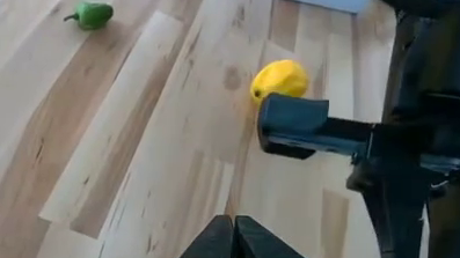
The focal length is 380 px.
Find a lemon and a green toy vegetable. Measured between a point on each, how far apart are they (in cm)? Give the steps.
Lemon: at (280, 79), depth ≈ 37.0 cm
Green toy vegetable: at (92, 14), depth ≈ 36.2 cm
Gap in the image plane ≈ 19.4 cm
Depth gap = 37.0 − 36.2 = 0.8 cm
Distance = √(gap in the image plane² + depth gap²) = √(19.4² + 0.8²) = 19.4 cm
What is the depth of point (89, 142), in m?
0.31
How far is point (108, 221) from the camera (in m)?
0.28
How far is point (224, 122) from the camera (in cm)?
37.2
